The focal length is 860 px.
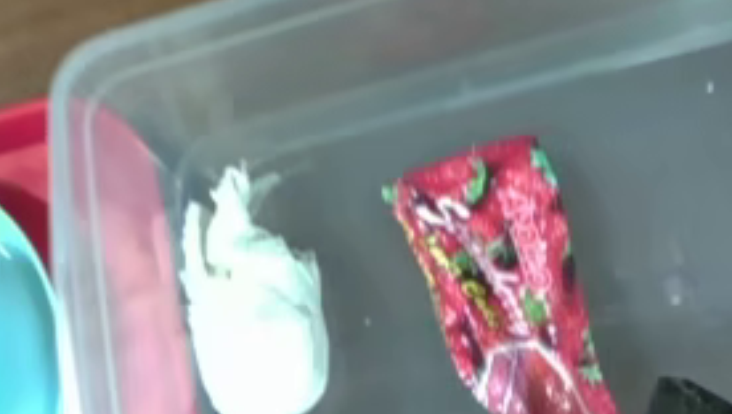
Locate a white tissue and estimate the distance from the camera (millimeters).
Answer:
(255, 322), 280 millimeters

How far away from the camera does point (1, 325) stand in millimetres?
310

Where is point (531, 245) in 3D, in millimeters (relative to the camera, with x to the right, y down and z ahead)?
(54, 12, 303)

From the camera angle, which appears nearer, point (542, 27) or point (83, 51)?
point (83, 51)

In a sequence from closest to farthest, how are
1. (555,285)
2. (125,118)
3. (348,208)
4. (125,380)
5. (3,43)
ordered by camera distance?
(125,380) → (125,118) → (555,285) → (348,208) → (3,43)

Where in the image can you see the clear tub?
[102,157]

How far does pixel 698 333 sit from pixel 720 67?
94 mm

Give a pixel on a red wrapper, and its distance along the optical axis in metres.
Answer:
(531, 343), 0.291 metres

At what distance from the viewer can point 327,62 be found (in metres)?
0.286

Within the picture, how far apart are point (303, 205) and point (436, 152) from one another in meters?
0.053

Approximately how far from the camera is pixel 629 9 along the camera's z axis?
30.0 centimetres

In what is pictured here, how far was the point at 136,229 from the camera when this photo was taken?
27.4 cm

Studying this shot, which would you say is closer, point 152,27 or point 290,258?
point 152,27

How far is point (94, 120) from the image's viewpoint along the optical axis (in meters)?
0.248

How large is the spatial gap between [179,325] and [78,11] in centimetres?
15.9

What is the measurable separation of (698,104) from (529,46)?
0.203 feet

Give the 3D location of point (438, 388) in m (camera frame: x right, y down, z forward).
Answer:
(0.023, 0.060, 0.305)

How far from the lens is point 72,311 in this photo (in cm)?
22.1

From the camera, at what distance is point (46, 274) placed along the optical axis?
0.316 m

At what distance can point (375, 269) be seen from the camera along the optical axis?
31.7 cm
